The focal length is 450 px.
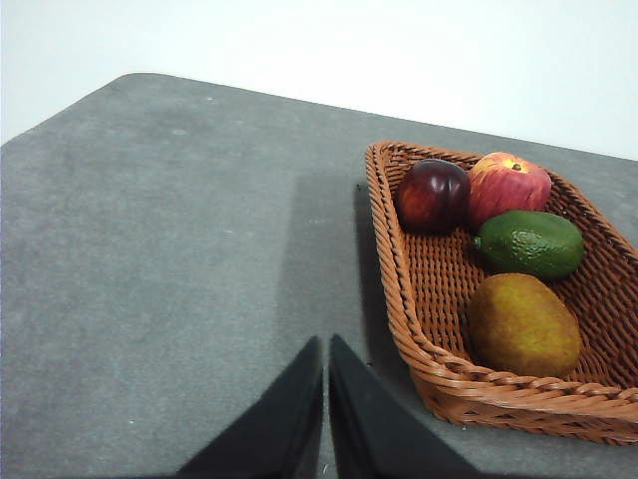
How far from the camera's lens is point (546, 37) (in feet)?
2.16

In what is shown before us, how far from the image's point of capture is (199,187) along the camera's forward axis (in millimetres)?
423

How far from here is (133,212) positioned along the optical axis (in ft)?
1.21

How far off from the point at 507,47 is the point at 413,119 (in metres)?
0.17

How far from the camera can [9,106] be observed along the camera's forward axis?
69.6 cm

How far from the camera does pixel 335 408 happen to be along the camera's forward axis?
10.4 cm

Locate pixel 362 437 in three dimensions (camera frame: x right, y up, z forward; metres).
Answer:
(0.006, -0.033, 0.076)

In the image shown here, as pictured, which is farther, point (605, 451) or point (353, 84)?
point (353, 84)

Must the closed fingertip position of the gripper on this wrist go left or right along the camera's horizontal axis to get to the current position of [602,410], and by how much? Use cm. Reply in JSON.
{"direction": "right", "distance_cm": 13.0}

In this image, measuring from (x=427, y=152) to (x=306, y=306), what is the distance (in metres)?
0.21

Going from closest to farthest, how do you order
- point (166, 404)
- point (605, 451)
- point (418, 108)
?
point (166, 404) → point (605, 451) → point (418, 108)

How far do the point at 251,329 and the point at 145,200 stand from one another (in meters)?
0.17

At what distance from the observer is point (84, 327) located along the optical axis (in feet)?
0.86

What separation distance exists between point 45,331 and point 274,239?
0.565 ft

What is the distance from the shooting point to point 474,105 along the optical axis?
28.16 inches

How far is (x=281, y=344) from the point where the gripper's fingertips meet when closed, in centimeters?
16.2

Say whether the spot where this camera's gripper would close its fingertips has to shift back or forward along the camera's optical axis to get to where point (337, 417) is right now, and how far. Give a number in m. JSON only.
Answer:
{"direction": "back", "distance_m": 0.021}

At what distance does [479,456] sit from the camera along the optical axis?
23.8 cm

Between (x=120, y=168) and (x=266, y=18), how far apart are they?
34.2 cm

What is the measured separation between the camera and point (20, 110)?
0.70 metres

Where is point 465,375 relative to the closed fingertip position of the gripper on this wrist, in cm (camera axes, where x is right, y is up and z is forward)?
(6.3, -3.3, 8.7)

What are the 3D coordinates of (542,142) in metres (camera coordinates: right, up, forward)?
(0.357, 0.162, 0.752)

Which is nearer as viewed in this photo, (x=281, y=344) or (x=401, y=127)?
(x=281, y=344)

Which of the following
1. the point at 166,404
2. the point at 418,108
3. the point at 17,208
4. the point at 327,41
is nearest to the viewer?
the point at 166,404

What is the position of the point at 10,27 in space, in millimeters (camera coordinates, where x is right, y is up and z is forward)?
(-445, 300, 634)

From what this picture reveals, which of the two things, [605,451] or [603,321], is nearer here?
[605,451]

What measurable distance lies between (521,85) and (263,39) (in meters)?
0.40
